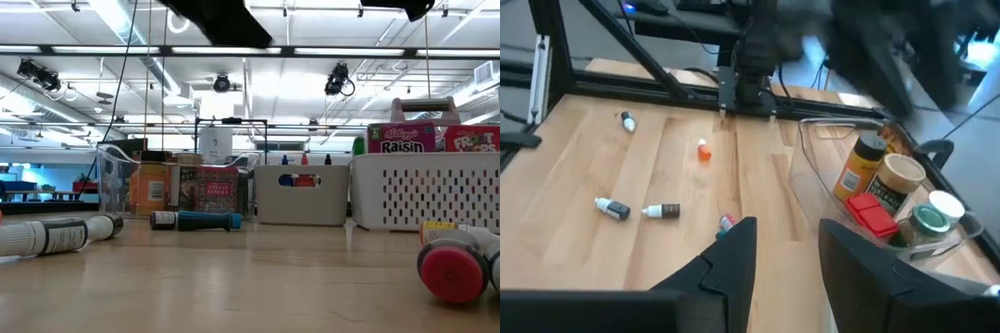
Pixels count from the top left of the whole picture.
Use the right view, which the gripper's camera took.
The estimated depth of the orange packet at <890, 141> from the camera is 49.4 cm.
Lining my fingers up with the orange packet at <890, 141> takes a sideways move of 18.7 cm to the right.
